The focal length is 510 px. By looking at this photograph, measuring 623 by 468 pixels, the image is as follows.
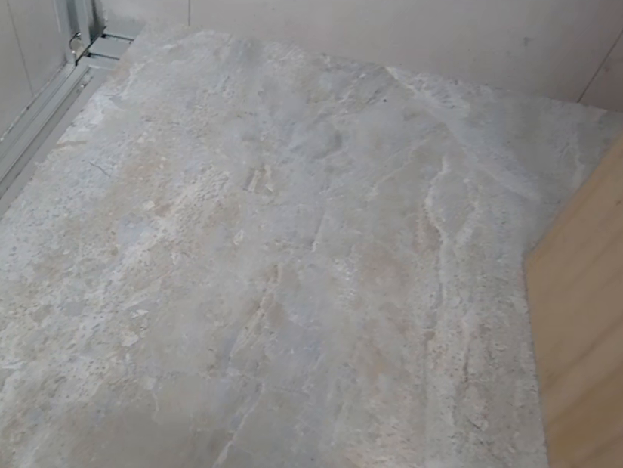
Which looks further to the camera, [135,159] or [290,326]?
[135,159]

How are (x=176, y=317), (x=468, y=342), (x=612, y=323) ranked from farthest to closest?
(x=468, y=342) > (x=176, y=317) > (x=612, y=323)

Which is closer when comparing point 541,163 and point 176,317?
point 176,317

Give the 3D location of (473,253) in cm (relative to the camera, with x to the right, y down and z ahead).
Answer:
(8.3, 1.3, 30.6)

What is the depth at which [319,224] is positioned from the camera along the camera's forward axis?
30.2 centimetres

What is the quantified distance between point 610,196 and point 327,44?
0.25m

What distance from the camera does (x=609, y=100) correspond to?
1.421 feet

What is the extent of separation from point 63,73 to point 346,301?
0.30 m

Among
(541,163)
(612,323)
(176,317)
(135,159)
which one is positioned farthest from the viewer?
(541,163)

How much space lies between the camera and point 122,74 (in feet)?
1.23

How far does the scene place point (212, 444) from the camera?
0.21 m

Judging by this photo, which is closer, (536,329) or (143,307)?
(143,307)

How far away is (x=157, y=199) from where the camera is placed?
0.969 feet

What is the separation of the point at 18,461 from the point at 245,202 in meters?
0.18

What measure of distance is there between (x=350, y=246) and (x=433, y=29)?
7.95 inches

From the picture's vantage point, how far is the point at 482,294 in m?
0.29

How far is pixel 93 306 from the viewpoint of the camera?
0.790 ft

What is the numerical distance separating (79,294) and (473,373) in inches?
7.76

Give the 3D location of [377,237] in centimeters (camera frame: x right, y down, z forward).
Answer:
(3.3, 0.4, 30.3)

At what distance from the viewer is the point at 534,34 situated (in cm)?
41.8

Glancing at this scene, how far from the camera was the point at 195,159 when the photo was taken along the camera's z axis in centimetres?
32.3

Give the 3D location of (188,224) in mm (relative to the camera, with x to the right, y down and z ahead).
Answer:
(-72, -5, 287)

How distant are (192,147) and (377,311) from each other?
154 millimetres
